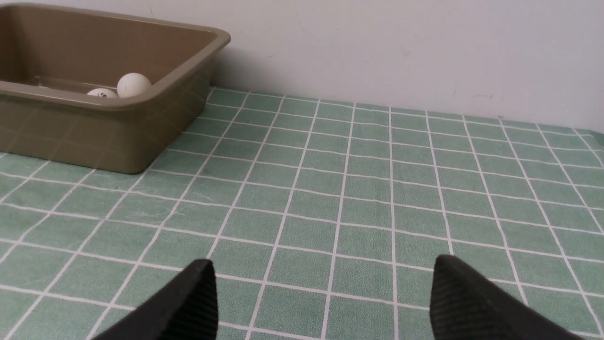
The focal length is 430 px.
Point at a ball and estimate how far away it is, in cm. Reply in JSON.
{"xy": [133, 84], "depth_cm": 50.0}
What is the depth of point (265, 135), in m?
0.502
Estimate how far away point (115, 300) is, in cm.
29.3
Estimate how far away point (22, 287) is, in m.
0.295
